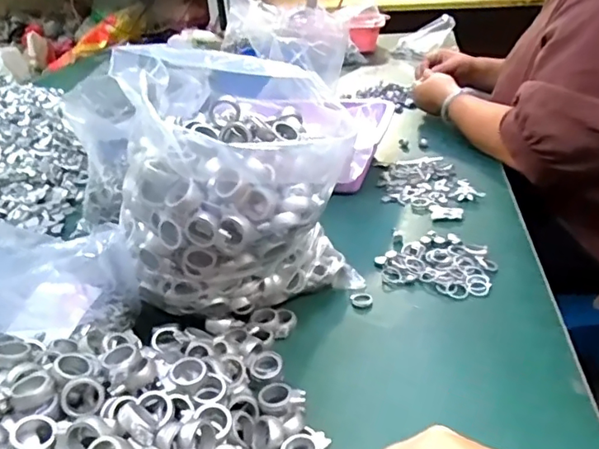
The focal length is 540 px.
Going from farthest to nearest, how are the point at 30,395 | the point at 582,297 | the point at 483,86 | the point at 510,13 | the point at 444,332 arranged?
the point at 510,13 > the point at 483,86 > the point at 582,297 > the point at 444,332 > the point at 30,395

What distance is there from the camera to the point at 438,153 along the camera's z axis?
0.85m

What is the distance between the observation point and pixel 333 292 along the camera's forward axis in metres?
0.55

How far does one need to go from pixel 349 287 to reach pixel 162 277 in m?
0.20

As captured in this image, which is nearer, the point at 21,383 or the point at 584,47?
the point at 21,383

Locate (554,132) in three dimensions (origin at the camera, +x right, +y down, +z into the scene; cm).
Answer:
(33.1, -11.9, 70.0)

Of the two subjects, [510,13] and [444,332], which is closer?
[444,332]

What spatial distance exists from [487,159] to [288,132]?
429mm

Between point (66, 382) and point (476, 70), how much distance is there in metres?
0.93

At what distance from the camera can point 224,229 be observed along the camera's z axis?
406mm

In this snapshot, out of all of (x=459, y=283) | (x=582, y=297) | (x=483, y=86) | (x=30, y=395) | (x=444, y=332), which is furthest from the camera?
(x=483, y=86)

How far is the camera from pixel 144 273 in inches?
17.74

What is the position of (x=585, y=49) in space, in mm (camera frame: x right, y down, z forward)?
(367, -225, 694)

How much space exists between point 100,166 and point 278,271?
0.887ft

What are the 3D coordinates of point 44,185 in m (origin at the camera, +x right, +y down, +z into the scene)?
(-0.381, -0.059, 0.808)

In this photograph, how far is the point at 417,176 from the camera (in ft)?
2.54

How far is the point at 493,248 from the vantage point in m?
0.58

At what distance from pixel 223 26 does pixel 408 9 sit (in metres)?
0.89

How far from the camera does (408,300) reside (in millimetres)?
526

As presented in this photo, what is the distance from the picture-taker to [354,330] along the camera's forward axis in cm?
49.5

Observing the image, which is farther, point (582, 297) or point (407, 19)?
point (407, 19)

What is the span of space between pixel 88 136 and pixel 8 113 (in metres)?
0.43

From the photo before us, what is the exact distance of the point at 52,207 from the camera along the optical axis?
30.46 inches
